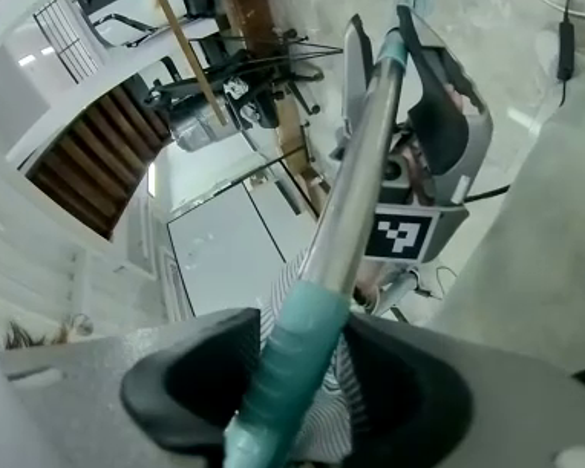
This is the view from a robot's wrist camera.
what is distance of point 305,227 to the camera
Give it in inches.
About 136.8 inches.
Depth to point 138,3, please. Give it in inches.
About 39.3 inches.
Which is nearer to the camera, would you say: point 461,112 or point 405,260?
Point 461,112.
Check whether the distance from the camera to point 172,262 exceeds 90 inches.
Yep.
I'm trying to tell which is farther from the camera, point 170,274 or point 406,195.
Point 170,274.
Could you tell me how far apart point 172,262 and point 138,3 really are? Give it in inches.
About 129.5 inches.
